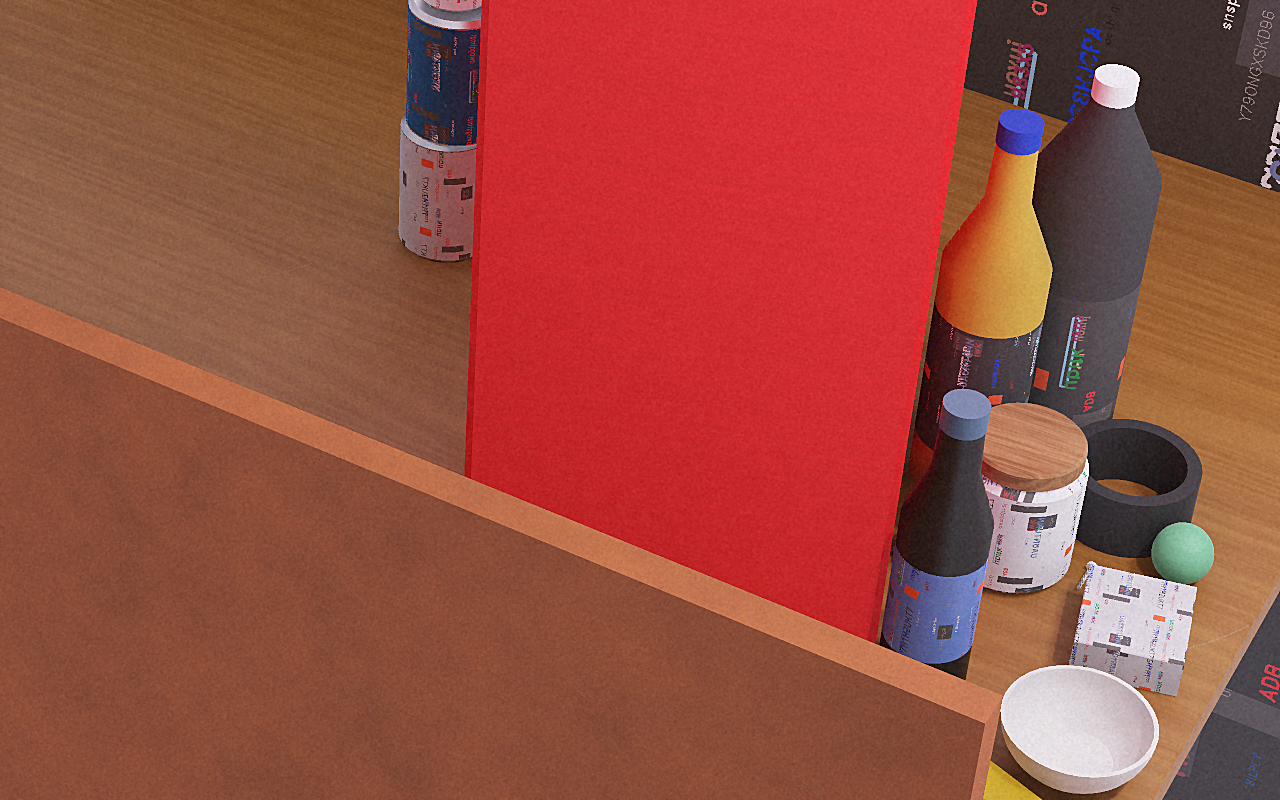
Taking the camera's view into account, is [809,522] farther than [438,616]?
Yes

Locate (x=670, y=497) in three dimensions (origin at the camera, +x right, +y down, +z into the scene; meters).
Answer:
(0.019, 0.062, 1.860)

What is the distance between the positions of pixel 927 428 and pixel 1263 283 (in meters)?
0.409

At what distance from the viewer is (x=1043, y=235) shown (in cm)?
200.1

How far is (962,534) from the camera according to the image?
182.2cm

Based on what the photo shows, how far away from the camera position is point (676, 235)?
1.736m

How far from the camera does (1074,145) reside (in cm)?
196.9

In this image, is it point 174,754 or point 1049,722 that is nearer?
point 174,754

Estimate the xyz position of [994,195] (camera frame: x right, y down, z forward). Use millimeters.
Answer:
(236, -136, 1943)

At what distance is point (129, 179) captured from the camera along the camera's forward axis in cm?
232.6

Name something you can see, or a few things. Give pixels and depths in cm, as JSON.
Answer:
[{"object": "box", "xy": [1134, 628], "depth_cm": 194.0}, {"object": "bowl", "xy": [1078, 728], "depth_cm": 189.8}]

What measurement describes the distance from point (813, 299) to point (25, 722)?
52.2 centimetres

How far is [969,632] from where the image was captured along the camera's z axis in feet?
6.180

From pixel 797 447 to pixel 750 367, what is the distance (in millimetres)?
66

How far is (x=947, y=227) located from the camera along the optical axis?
234.9 cm

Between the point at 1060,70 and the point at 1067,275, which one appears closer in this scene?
the point at 1067,275

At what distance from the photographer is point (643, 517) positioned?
1874mm

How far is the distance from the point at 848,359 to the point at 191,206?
729mm
